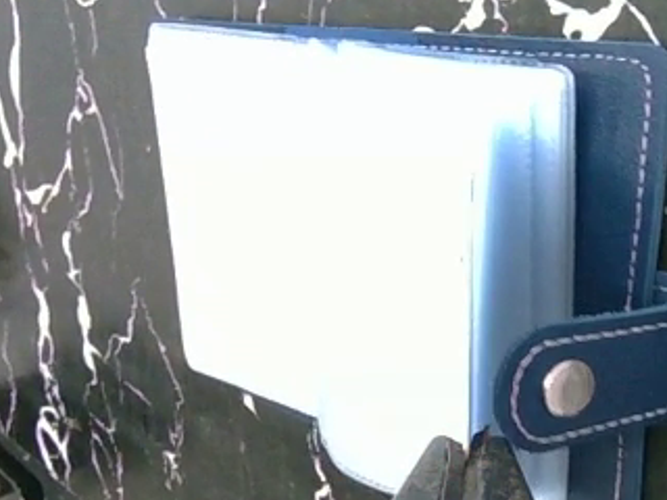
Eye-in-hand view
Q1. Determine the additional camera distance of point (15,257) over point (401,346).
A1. About 19.1 cm.

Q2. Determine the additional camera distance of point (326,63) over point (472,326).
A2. About 2.9 cm.

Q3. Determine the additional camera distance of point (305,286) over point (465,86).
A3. About 5.1 cm.

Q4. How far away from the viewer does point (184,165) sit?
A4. About 25.4 cm.

